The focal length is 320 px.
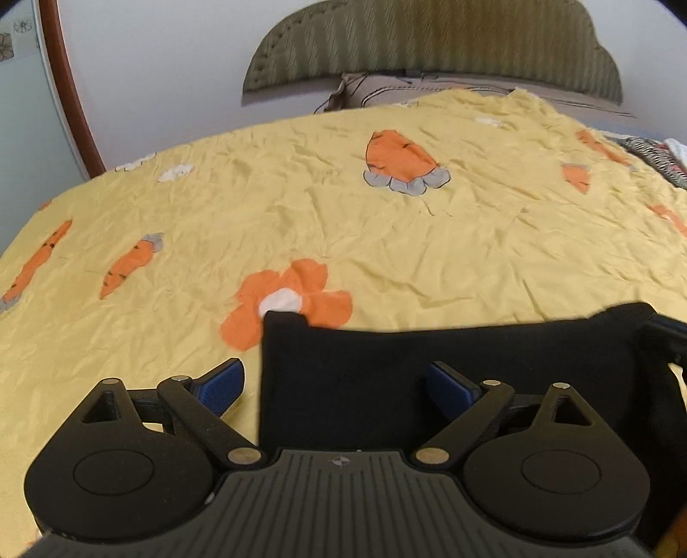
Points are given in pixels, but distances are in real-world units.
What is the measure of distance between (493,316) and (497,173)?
0.236m

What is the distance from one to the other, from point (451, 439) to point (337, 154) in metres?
0.413

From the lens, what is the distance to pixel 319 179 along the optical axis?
1.192ft

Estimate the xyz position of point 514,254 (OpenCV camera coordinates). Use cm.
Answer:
(15.1, -2.9, 24.8)

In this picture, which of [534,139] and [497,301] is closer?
[497,301]

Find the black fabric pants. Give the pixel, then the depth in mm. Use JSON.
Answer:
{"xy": [358, 383], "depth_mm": 159}

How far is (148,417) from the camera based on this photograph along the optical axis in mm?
84

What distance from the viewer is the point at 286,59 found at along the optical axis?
957 mm

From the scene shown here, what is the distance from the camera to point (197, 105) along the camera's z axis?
103.5 cm

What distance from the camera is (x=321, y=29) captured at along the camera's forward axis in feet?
2.925

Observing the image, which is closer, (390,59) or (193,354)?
(193,354)

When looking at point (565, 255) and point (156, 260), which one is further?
point (156, 260)

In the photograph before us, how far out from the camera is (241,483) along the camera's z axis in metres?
0.049

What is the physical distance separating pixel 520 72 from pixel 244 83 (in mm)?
1229

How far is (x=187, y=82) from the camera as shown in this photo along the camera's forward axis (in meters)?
0.956

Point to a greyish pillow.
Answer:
[430,88]

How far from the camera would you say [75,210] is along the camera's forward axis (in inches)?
16.90

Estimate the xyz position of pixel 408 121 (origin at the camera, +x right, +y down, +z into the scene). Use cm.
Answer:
(12.4, -29.8, 50.9)

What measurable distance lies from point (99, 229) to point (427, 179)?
0.443m
